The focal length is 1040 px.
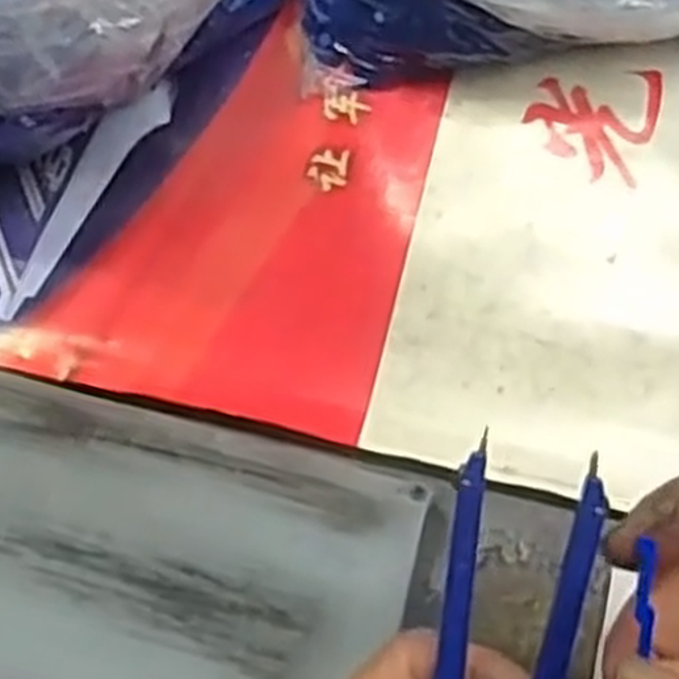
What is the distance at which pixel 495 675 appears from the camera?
0.278 m

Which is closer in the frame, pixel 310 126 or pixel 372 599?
pixel 372 599

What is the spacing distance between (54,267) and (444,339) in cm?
14.8

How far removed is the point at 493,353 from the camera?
1.225 feet

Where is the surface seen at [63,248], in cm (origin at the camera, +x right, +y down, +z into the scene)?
(-10.3, -3.5, 40.2)

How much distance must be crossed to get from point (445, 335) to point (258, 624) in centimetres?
11.3

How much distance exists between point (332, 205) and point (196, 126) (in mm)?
64

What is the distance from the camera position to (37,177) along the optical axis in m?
0.406

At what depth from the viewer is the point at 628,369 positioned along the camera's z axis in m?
0.366

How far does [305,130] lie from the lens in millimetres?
398

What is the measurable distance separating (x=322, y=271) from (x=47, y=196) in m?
0.110

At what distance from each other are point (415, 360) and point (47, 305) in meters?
0.137

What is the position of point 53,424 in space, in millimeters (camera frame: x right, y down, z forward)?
(-97, 27, 380)

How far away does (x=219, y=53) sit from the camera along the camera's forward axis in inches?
16.09

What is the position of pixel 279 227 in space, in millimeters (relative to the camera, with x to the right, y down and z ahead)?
(-22, -42, 392)

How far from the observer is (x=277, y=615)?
361 mm

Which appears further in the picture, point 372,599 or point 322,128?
point 322,128

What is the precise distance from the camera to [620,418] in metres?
0.363

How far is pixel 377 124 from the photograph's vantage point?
396mm
